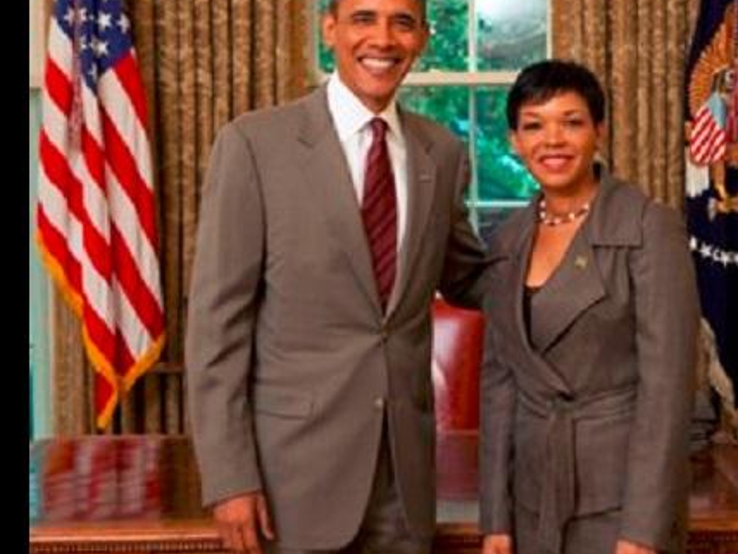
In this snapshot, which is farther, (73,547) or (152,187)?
(152,187)

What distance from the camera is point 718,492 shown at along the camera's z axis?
2.46 m

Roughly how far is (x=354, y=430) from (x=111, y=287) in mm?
2412

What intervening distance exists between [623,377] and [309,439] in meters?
0.48

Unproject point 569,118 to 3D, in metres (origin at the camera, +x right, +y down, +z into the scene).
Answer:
(0.31, -0.24, 2.06)

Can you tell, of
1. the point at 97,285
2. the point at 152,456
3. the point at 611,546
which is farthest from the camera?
the point at 97,285

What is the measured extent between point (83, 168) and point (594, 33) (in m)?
1.69

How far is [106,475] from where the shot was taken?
9.10 feet

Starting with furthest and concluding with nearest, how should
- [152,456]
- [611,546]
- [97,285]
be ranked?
1. [97,285]
2. [152,456]
3. [611,546]

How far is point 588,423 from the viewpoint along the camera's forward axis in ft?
6.65

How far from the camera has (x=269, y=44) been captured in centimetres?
446

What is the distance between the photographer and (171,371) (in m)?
4.49

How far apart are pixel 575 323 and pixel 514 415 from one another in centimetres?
19

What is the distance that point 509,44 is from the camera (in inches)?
189

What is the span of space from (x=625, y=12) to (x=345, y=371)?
2753 mm

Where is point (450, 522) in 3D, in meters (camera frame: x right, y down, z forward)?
(0.14, 0.42, 2.32)

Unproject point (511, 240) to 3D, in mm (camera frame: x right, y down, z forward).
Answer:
(228, -58, 2175)

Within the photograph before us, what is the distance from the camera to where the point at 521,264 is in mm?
2116

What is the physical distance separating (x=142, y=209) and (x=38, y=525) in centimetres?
203

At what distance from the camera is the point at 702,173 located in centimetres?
429

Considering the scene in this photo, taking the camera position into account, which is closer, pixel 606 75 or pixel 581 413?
pixel 581 413

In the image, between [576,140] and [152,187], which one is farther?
[152,187]

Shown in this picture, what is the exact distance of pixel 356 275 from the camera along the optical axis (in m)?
2.02
